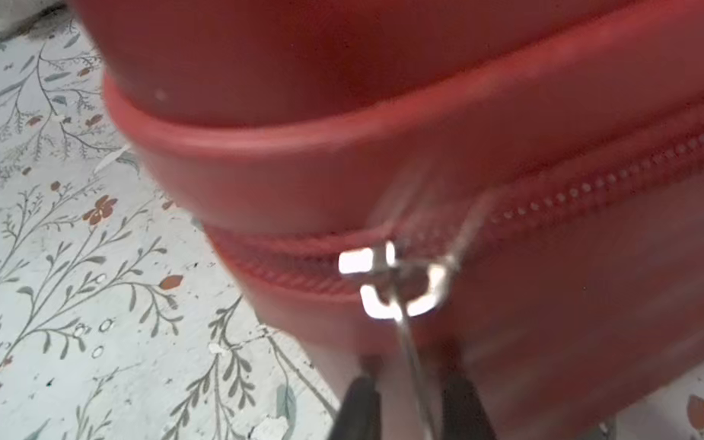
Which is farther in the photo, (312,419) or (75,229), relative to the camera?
(75,229)

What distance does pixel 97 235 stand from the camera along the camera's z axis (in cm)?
29.7

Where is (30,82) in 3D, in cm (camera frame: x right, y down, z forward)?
(-26.3, -11.0, 44.4)

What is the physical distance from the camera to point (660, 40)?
55 mm

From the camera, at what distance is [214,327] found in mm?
235

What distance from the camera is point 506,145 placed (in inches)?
2.38

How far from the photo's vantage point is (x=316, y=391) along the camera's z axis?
204 millimetres

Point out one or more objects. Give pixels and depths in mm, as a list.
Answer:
- zippers (675, 146): 67 mm

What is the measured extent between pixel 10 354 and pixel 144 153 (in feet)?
0.800

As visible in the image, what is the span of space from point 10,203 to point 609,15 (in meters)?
0.368

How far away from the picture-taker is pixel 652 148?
6.6cm

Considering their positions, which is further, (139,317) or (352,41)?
(139,317)

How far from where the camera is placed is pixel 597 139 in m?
0.064

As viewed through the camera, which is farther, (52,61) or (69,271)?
(52,61)

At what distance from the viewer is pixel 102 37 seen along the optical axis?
0.054 m

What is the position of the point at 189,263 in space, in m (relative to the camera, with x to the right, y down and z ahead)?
(-0.076, 0.017, 0.264)

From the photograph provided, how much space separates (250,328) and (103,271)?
96mm
